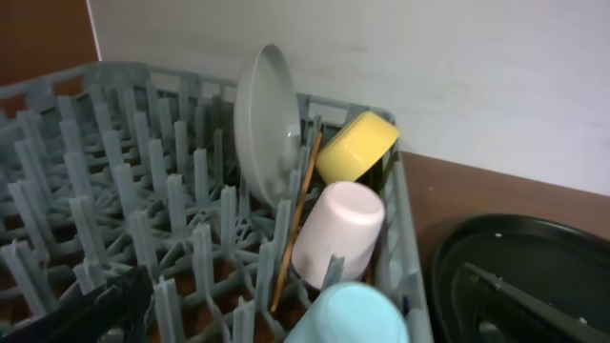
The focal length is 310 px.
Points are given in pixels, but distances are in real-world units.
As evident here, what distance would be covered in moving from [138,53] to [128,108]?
0.207 metres

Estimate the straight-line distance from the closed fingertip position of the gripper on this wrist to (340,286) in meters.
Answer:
0.106

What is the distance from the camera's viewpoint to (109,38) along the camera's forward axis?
0.614 metres

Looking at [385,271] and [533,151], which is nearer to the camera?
[385,271]

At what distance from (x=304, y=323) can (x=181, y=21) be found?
57.7 cm

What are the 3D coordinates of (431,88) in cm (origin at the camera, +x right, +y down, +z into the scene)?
(21.8, -14.6, 53.5)

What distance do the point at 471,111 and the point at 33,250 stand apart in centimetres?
62.4

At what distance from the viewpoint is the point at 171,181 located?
28.2 cm

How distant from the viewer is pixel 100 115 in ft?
1.455

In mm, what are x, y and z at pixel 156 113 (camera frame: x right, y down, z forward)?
(-238, -93, 492)

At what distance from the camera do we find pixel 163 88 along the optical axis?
52.7 cm

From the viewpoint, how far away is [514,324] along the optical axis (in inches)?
2.73

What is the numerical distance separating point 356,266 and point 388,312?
8.9cm

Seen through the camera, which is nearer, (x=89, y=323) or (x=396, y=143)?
(x=89, y=323)

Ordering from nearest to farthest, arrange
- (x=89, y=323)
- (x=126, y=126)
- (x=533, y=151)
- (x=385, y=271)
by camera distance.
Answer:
(x=89, y=323) < (x=385, y=271) < (x=126, y=126) < (x=533, y=151)

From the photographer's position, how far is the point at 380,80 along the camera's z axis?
547mm

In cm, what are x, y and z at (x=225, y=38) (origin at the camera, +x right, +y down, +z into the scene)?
(-14.7, -24.6, 56.7)

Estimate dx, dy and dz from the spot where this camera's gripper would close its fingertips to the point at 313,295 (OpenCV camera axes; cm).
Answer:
(0.8, 8.2, 19.4)

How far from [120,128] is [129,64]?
11.2 cm

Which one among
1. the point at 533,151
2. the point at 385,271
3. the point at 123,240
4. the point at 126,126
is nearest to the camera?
the point at 385,271

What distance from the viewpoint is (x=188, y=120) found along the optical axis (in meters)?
0.497

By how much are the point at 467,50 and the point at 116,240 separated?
55.3cm

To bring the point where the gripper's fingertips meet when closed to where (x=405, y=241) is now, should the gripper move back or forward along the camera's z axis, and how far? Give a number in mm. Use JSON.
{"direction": "forward", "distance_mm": 154}

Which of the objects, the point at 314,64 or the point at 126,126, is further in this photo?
the point at 314,64

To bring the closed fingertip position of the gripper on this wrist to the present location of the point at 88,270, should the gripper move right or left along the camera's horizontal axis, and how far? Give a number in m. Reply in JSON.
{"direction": "left", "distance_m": 0.135}

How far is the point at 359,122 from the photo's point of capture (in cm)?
36.1

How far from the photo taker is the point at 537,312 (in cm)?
6.4
